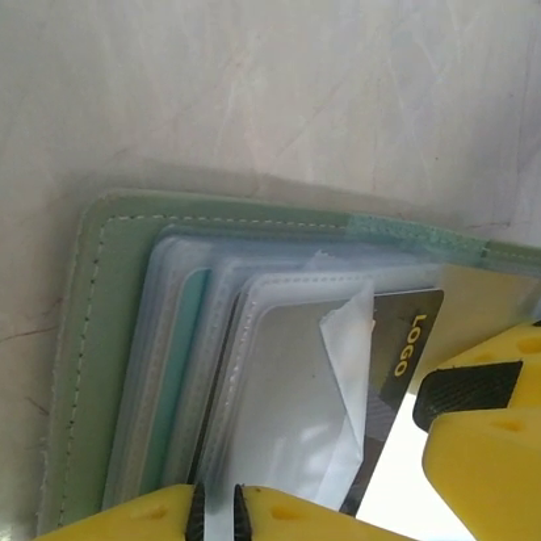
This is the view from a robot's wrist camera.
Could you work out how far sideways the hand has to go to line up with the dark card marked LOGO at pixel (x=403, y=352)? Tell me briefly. Maybe 0.040 m to the right.
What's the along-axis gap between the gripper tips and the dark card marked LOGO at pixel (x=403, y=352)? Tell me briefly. 0.029 m.
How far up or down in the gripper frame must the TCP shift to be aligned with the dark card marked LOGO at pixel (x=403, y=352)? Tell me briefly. Offset is 0.016 m up.
